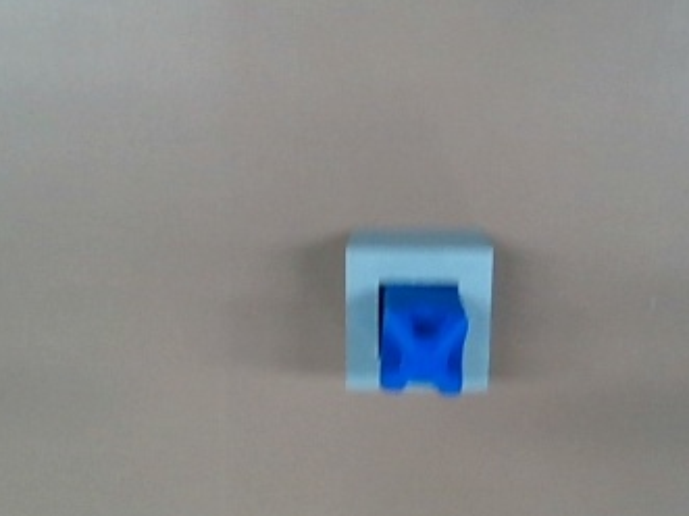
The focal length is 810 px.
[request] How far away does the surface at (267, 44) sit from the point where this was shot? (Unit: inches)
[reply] 21.6 in
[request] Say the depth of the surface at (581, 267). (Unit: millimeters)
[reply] 567 mm
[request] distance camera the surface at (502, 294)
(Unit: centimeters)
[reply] 57.3 cm
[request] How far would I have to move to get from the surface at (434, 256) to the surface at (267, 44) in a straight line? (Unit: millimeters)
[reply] 189 mm
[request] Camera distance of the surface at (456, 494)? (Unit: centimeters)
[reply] 60.4 cm
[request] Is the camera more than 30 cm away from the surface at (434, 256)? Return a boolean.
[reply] true
